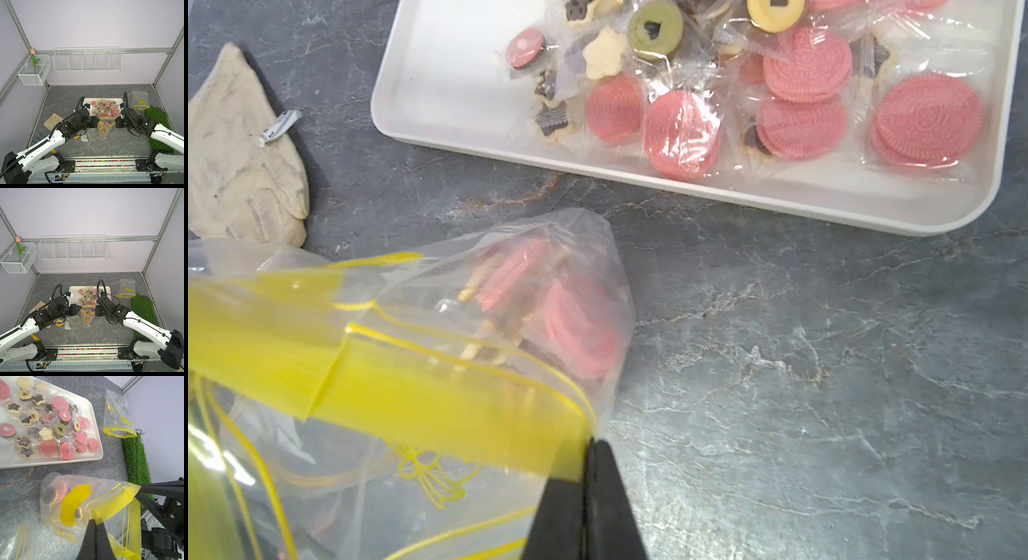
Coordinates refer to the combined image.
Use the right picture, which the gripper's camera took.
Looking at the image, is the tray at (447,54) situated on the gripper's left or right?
Left
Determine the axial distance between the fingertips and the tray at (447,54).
About 310 mm
